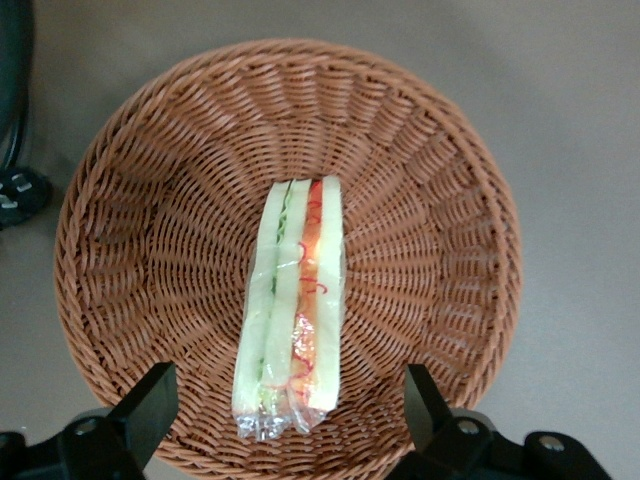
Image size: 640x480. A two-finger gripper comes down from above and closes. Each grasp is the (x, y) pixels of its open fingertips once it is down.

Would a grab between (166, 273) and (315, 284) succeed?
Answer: No

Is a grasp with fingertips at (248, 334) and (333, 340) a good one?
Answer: No

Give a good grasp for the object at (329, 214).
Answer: [[218, 319], [364, 323]]

